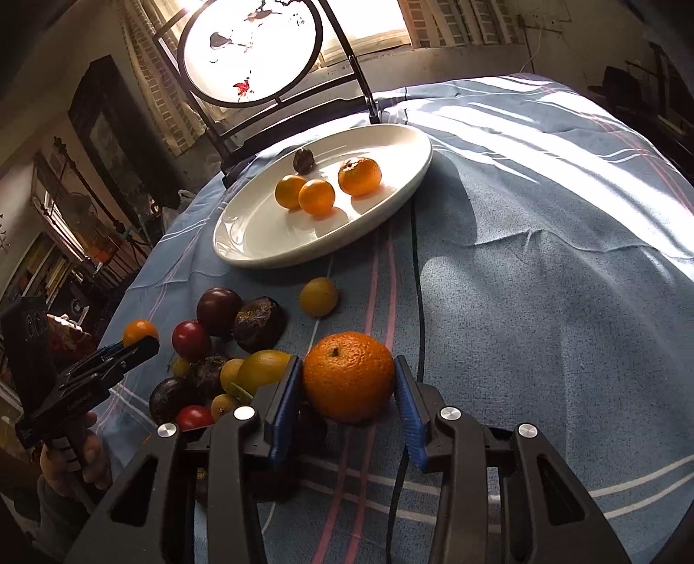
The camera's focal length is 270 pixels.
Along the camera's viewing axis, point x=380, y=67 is 31.7 inches out.
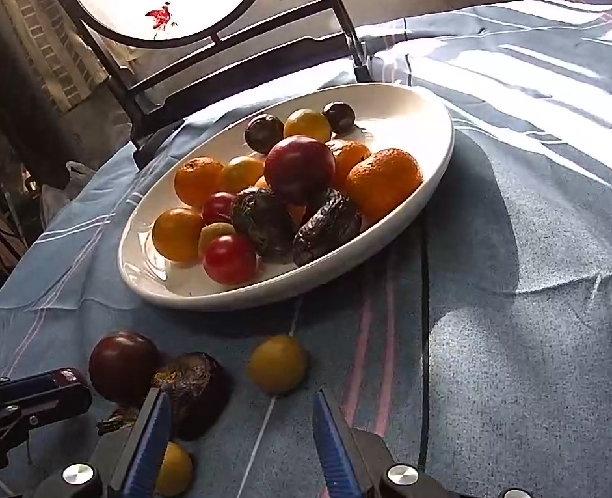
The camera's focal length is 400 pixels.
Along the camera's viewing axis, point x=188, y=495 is 5.6 inches out.
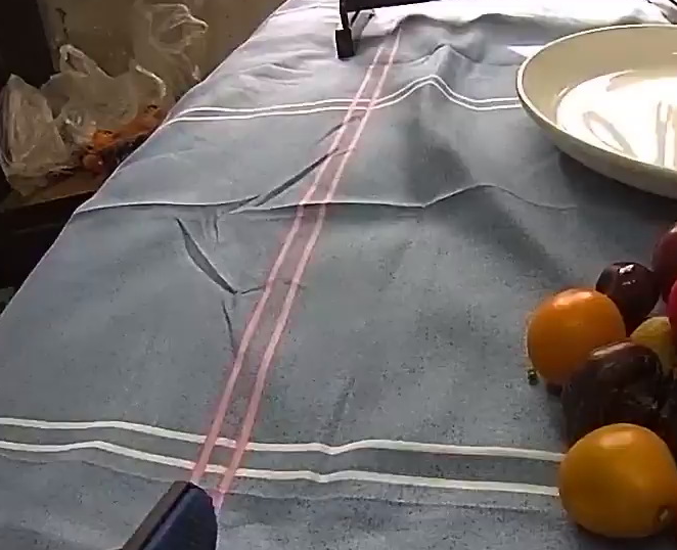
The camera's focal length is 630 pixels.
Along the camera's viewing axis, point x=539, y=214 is 12.4 inches out.
